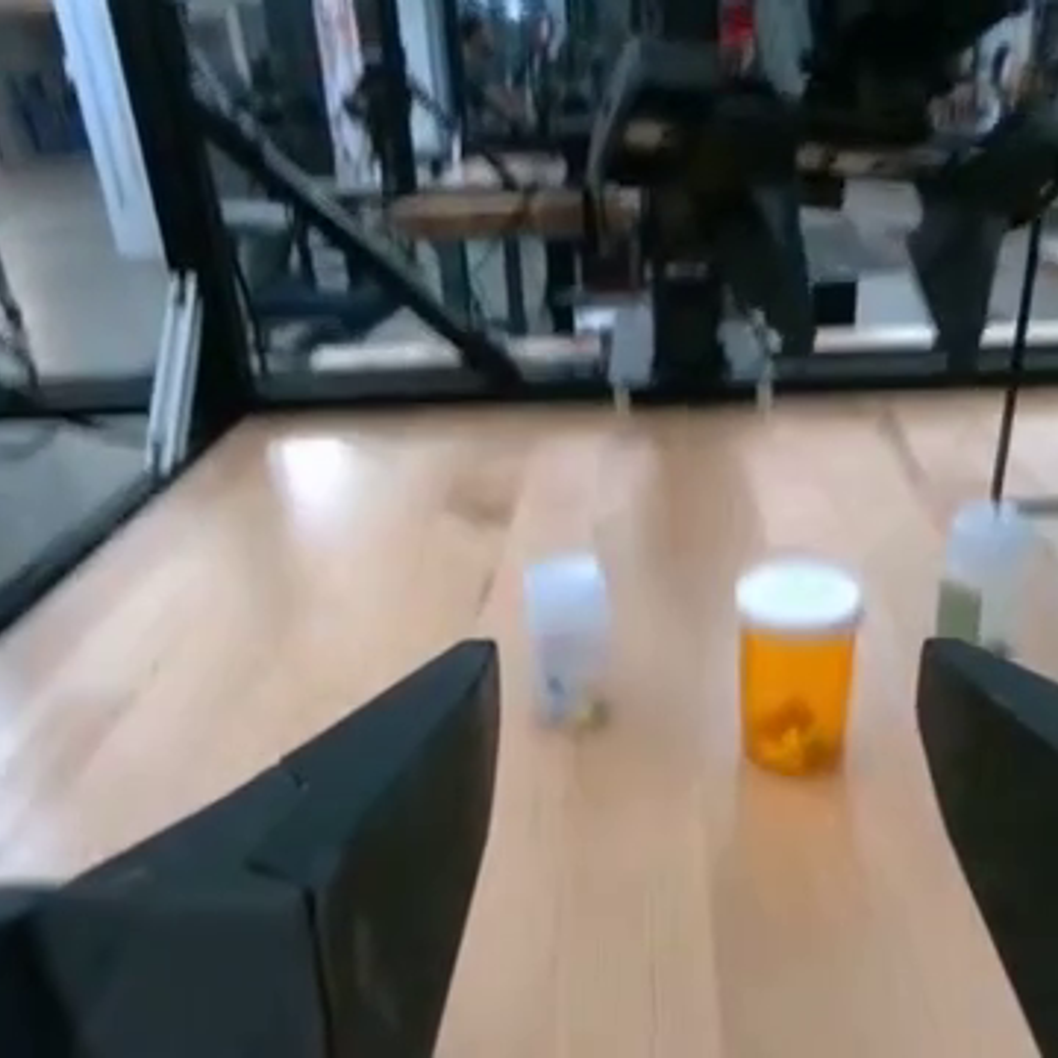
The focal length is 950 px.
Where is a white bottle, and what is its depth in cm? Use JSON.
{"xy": [988, 533], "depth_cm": 38.3}
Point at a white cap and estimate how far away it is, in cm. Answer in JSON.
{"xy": [800, 592], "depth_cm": 33.1}
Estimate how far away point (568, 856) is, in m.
0.311
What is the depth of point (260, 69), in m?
2.576
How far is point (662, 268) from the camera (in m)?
0.707
